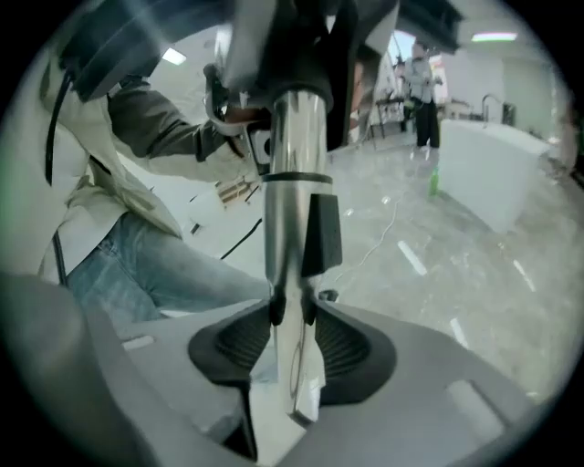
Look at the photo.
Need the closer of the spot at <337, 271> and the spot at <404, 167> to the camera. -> The spot at <337, 271>.
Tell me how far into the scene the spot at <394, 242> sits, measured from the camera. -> ~709 mm.
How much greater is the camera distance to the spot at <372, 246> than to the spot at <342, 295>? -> ~126 mm.
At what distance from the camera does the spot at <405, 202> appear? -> ~883 mm.
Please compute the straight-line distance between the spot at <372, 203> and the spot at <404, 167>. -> ~857 mm.
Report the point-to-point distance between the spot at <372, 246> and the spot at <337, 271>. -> ~264 mm.
